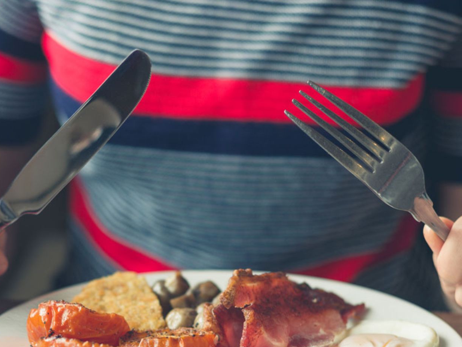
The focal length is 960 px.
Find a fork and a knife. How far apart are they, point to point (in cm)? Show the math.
Fork: pixel (373, 158), depth ≈ 52.5 cm
Knife: pixel (73, 143), depth ≈ 53.8 cm
Offset in the image plane ≈ 16.6 cm
Depth offset = 53.8 − 52.5 = 1.3 cm
Distance = √(offset in the image plane² + depth offset²) = √(16.6² + 1.3²) = 16.7 cm
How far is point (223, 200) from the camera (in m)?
0.73
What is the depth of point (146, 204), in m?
0.77
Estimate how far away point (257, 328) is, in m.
0.52
